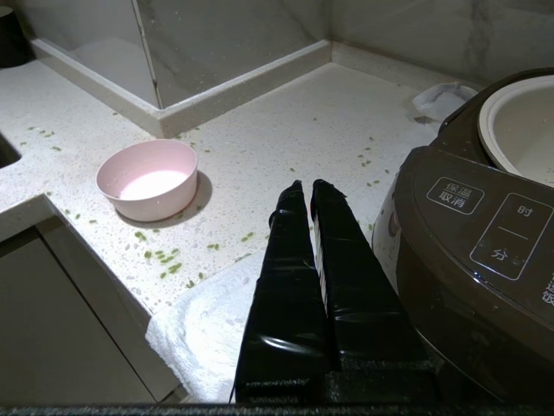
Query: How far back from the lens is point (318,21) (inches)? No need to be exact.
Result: 29 inches.
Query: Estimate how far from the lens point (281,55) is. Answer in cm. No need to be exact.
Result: 70 centimeters.
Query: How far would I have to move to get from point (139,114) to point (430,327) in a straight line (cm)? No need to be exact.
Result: 55 centimeters.
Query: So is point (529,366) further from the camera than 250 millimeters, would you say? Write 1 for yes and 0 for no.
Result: 0
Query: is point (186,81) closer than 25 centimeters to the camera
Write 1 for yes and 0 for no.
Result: 0
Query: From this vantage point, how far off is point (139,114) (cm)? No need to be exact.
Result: 59 centimeters.
